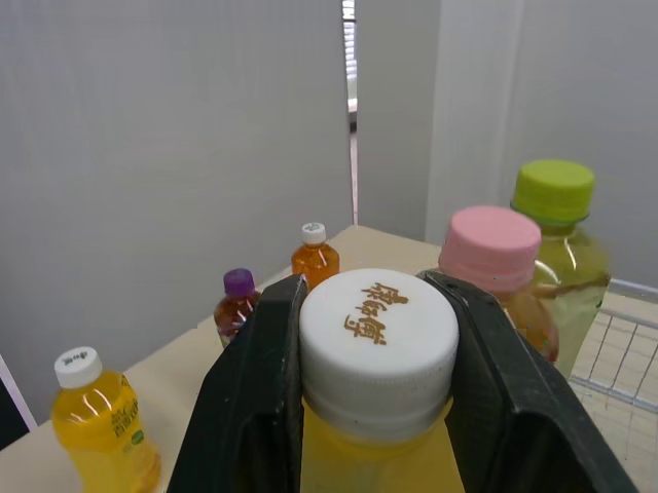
- How far does the camera sit from the spot at (296, 78)?
A. 32.1 inches B. 15.9 inches
- A. 32.1 inches
- Guess how far the spot at (322, 296) is from the lens.
A. 2.2 inches B. 3.4 inches C. 1.5 inches D. 5.1 inches
- B. 3.4 inches
- Give the range difference of the spot at (419, 217) relative to the spot at (542, 193).
A. 30.0 inches B. 21.0 inches
- A. 30.0 inches
- Which is the more distant of the spot at (69, 55) and the spot at (433, 370)?
A. the spot at (433, 370) B. the spot at (69, 55)
- B. the spot at (69, 55)
